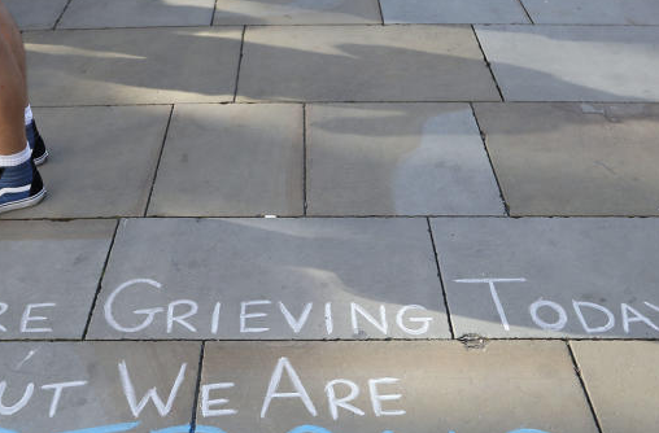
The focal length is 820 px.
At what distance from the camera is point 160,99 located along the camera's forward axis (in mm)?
3637

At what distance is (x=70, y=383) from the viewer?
7.21 feet

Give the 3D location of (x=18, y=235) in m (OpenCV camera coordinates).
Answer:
(-1.08, 0.07, 2.77)

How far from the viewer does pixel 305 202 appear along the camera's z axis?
117 inches

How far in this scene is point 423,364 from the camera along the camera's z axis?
231cm

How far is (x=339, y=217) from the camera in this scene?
9.51ft

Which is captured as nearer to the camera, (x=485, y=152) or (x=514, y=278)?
(x=514, y=278)

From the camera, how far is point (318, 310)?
8.14ft

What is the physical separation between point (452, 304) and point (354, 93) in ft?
4.69

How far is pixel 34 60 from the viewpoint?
13.0ft

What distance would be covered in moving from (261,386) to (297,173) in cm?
112

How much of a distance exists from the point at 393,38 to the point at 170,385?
8.25 ft

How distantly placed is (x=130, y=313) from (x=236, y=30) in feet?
7.26

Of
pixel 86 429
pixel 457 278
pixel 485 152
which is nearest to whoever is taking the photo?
pixel 86 429

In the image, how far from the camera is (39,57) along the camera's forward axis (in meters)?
3.98

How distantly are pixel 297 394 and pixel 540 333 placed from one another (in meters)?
0.74

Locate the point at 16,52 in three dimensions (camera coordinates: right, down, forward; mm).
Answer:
(-1123, -589, 2845)

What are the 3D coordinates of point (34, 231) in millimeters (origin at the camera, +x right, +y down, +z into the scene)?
(-1035, 53, 2799)

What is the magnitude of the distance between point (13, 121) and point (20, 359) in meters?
0.92

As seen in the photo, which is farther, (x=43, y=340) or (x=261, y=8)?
(x=261, y=8)

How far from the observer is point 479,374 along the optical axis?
2.29 metres

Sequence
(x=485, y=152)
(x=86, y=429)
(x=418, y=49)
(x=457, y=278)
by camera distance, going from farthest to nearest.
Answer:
(x=418, y=49), (x=485, y=152), (x=457, y=278), (x=86, y=429)

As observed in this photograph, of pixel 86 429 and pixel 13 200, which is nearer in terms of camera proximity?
pixel 86 429
